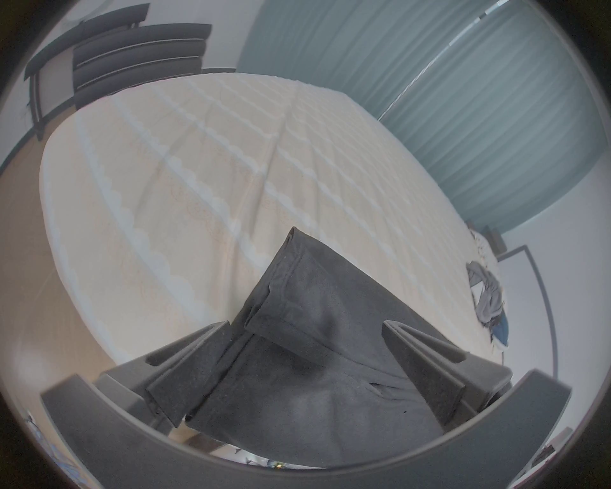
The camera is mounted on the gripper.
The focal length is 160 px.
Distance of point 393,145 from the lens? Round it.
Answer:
About 0.72m.
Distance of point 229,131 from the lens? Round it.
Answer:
About 0.20m.
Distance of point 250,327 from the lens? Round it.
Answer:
About 0.11m.
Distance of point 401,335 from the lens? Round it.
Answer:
About 0.07m.
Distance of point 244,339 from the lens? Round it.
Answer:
About 0.10m.
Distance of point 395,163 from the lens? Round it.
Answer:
About 0.54m.
